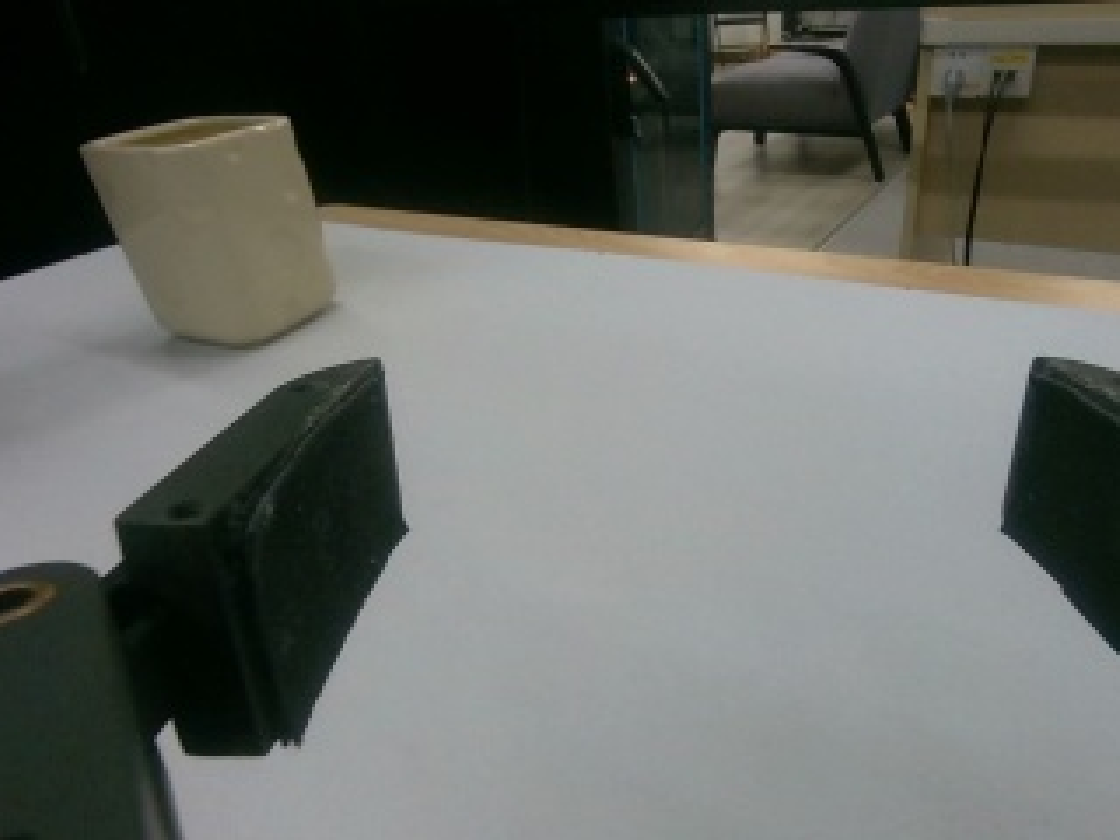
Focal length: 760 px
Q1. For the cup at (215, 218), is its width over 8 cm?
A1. Yep

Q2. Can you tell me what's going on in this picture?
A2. Two dark gripper fingers are held open over a pale tabletop with a cream-coloured cup standing toward the back left, and a grey chair is visible in the room beyond.

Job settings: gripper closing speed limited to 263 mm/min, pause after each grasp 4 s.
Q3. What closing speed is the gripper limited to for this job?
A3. 263 mm/min

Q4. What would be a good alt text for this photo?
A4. An open black gripper above a pale table with a cream cup on it.

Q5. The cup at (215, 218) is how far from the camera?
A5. 37.8 cm

